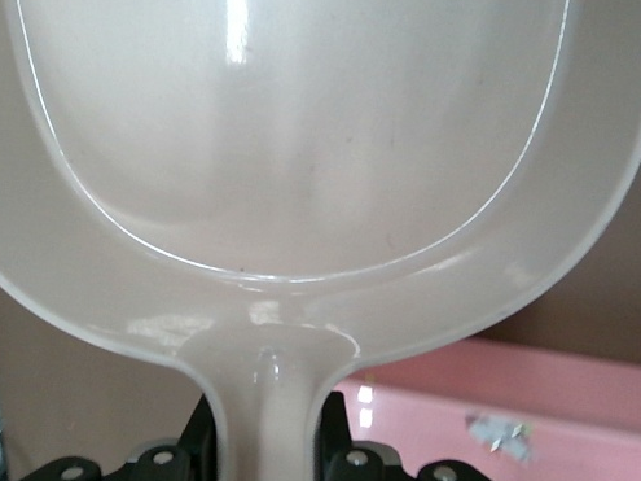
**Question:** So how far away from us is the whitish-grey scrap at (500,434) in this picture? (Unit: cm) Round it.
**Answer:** 39 centimeters

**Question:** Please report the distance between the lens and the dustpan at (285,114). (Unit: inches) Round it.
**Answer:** 8 inches

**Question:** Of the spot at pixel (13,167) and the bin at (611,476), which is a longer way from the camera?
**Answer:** The bin at (611,476)

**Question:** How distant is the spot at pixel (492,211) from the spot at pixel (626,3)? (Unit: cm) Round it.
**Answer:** 8 centimeters

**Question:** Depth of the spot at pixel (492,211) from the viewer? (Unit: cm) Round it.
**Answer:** 18 centimeters

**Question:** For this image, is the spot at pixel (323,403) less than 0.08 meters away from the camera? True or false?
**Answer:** False

